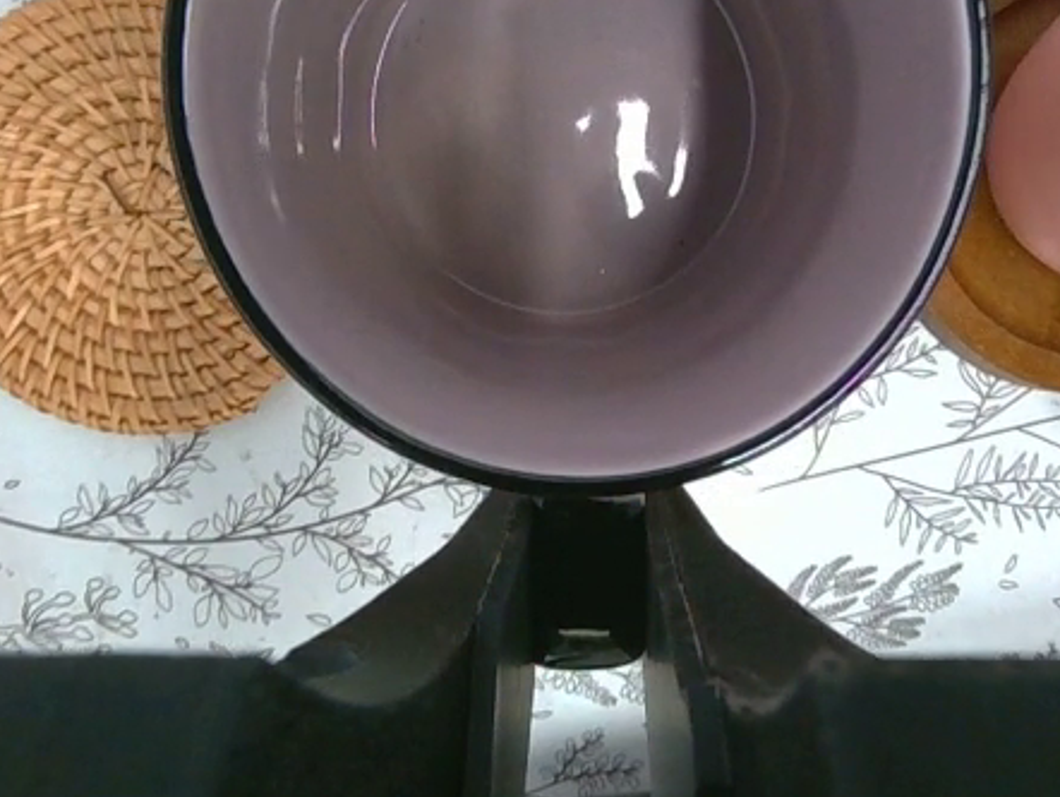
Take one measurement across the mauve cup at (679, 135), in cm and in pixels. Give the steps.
Real size ≈ 8.5 cm
Opposite edges: (173, 135), (979, 135)
Size in pixels = 979 - 173 = 806 px
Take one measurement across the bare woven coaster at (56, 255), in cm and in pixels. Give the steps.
Real size ≈ 9.3 cm
Opposite edges: (4, 19), (129, 430)
Size in pixels = √((129 - 4)² + (430 - 19)²) = 430 px
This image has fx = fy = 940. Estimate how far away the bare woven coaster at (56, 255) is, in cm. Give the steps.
Distance = focal length × real size / size in pixels = 940 × 9.3 / 430 = 20.3 cm
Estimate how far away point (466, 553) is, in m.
0.104
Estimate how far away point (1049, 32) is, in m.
0.195
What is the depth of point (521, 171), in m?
0.127
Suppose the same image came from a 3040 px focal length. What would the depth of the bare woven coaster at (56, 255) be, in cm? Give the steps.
Distance = focal length × real size / size in pixels = 3040 × 9.3 / 430 = 65.7 cm
